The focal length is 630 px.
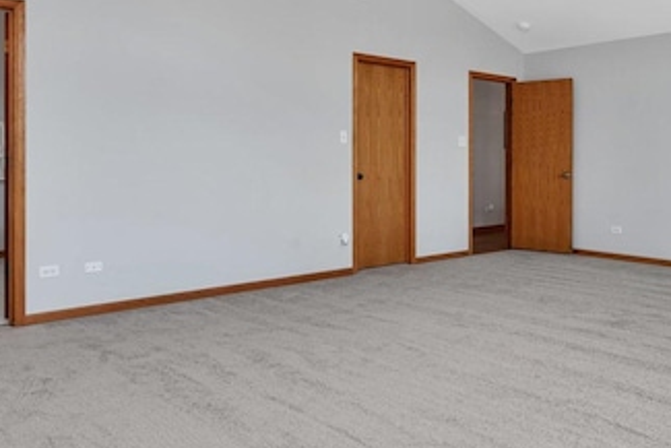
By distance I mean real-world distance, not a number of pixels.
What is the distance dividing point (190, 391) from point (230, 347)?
71 centimetres

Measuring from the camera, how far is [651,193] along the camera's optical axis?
661cm

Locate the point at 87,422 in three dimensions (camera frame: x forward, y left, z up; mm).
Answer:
(2976, 1048, -844)

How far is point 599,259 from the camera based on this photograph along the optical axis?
277 inches

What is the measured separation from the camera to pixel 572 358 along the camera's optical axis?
11.7ft

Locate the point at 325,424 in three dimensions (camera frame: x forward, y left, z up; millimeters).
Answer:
(2829, 28, -853)

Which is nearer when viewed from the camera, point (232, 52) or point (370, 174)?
point (232, 52)

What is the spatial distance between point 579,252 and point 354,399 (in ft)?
17.0

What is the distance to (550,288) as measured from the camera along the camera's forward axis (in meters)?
5.51

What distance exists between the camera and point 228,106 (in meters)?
5.43

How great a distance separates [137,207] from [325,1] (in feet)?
8.50

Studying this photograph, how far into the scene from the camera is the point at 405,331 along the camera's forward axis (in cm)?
425

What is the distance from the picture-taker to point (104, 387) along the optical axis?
3.41 metres

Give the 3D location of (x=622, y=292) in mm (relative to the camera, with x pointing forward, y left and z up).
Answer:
(5264, -2490, -588)

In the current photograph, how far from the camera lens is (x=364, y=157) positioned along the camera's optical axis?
6517mm

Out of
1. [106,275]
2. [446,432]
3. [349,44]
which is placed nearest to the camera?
[446,432]

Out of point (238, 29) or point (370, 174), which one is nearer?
point (238, 29)

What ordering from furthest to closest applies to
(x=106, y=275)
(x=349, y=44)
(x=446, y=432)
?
(x=349, y=44) → (x=106, y=275) → (x=446, y=432)

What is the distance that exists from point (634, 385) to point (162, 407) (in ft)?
7.54

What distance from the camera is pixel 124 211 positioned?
501 centimetres

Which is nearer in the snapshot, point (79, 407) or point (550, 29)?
point (79, 407)

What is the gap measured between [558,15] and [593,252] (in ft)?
9.18

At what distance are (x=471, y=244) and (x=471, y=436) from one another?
5188 mm
